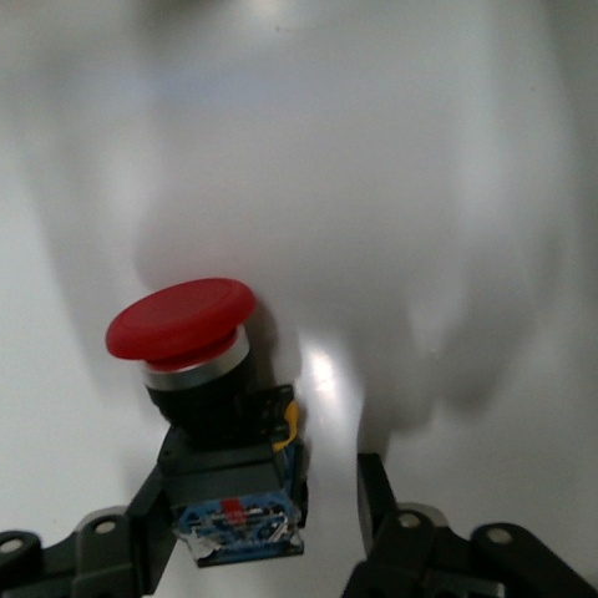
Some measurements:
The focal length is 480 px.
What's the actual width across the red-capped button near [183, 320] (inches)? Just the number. 1.3
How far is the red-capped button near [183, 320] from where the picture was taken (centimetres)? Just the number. 11.4
